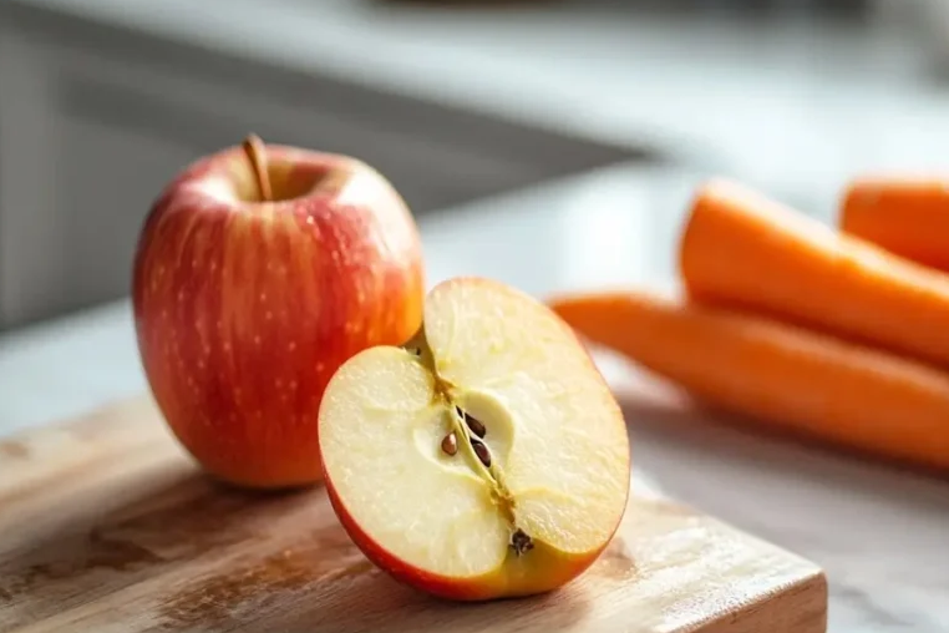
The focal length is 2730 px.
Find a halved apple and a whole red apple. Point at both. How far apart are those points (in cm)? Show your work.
Halved apple: at (477, 449), depth ~ 61.4 cm
Whole red apple: at (268, 299), depth ~ 64.0 cm
Gap in the image plane ~ 6.0 cm
Depth gap = 64.0 - 61.4 = 2.6 cm
Straight-line distance = sqrt(gap in the image plane**2 + depth gap**2) = sqrt(6.0**2 + 2.6**2) = 6.5 cm
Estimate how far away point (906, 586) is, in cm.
64.2
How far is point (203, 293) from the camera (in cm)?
64.2
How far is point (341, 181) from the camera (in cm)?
66.5
